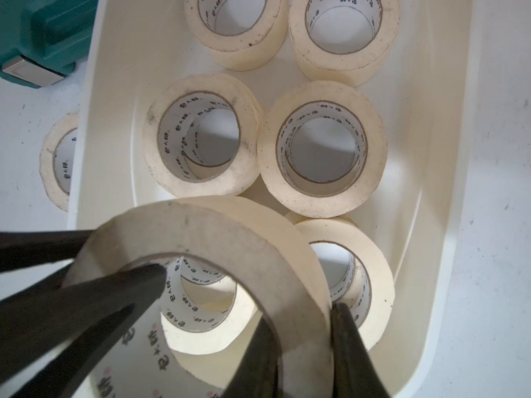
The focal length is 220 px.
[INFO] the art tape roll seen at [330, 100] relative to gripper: 0.027 m to the right, 0.070 m up and 0.153 m forward
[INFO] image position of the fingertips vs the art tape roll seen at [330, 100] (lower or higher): lower
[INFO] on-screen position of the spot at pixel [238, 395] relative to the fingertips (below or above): below
